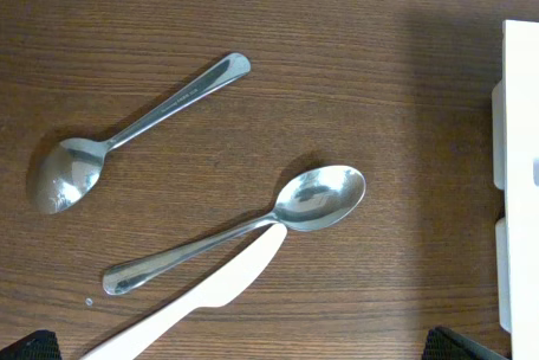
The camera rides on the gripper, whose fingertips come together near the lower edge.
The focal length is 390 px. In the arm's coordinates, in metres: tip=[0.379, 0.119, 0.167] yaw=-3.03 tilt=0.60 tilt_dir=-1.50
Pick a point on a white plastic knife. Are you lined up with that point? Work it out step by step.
White plastic knife: at (149, 329)
Where the gripper would land if it went straight down: (235, 297)
Error right in the image ≈ -0.060 m
Error up in the image ≈ -0.022 m
Image right, in the arm's axes = (cos(yaw), sin(yaw)) = (cos(-3.03), sin(-3.03)) = (-0.994, -0.111)
Image up, in the arm's axes = (-sin(yaw), cos(yaw)) = (0.111, -0.994)
Move = error right × image right + error up × image up = -0.060 × (-0.994, -0.111) + (-0.022) × (0.111, -0.994) = (0.057, 0.029) m
Goal = tip + move = (0.379, 0.119) + (0.057, 0.029) = (0.436, 0.148) m
Distance to move = √(0.057² + 0.029²) = 0.064 m
Lined up (within 0.02 m)? 0.064 ≥ 0.02, so no
